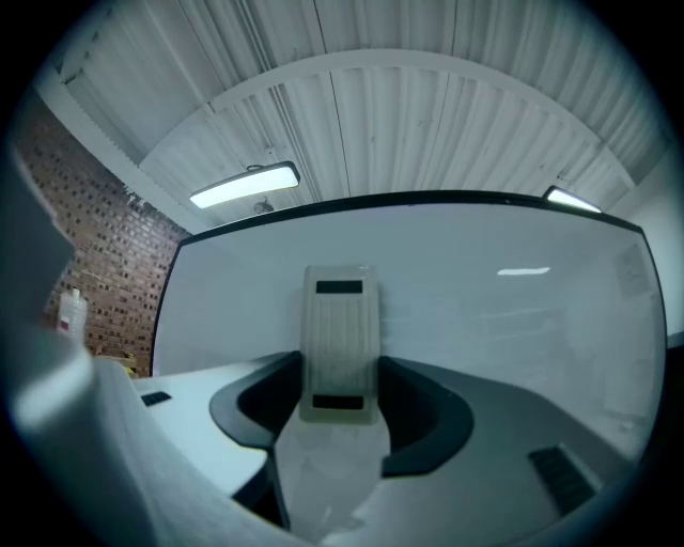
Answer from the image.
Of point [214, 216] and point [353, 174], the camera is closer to point [353, 174].
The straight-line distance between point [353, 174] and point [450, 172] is 96.1cm.
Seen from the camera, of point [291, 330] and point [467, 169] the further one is point [467, 169].
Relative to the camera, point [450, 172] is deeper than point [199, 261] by 98.6cm.
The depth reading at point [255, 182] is 106.3cm.
